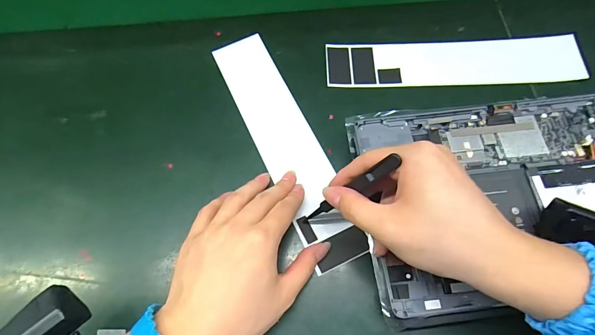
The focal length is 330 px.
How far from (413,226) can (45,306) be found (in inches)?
9.53

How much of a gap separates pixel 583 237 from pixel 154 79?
15.71 inches

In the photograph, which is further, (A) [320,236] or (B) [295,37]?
(B) [295,37]

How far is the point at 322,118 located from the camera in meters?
0.336

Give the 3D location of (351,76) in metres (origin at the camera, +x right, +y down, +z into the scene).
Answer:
(0.059, -0.098, 0.356)

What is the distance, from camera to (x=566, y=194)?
27.2 centimetres

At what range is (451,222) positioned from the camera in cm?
19.1

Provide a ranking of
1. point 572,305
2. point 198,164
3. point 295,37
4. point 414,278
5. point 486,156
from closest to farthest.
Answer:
point 572,305, point 414,278, point 486,156, point 198,164, point 295,37

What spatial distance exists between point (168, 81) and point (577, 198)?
0.397 metres

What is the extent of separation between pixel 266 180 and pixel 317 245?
0.248ft

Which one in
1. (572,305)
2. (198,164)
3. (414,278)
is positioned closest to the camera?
(572,305)

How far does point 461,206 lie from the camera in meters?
0.193

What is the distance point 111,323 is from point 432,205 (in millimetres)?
268

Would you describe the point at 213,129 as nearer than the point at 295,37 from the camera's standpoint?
Yes

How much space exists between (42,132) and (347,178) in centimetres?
31.6

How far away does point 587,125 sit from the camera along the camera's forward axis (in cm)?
29.5

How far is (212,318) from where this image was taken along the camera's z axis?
0.212 metres

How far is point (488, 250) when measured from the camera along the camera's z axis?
19.0cm

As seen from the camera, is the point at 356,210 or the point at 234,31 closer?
the point at 356,210

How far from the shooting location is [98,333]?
0.267m

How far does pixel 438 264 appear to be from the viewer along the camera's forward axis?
196 millimetres

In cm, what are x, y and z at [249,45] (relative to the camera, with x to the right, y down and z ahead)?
(-5.4, -13.8, 37.4)

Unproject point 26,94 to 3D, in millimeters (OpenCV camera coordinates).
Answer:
(-289, -78, 351)
